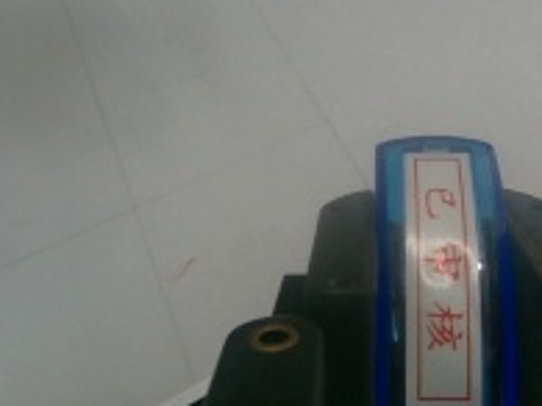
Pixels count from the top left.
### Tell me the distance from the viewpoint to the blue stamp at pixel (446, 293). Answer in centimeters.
8.6 cm

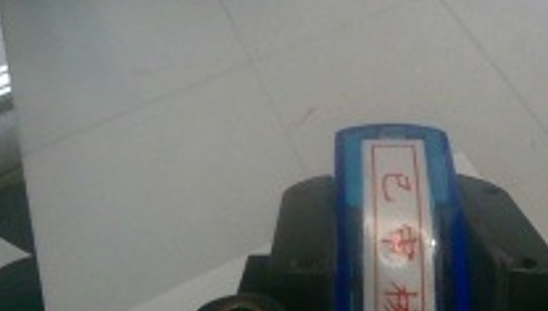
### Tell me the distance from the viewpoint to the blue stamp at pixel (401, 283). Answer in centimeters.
8.5 cm

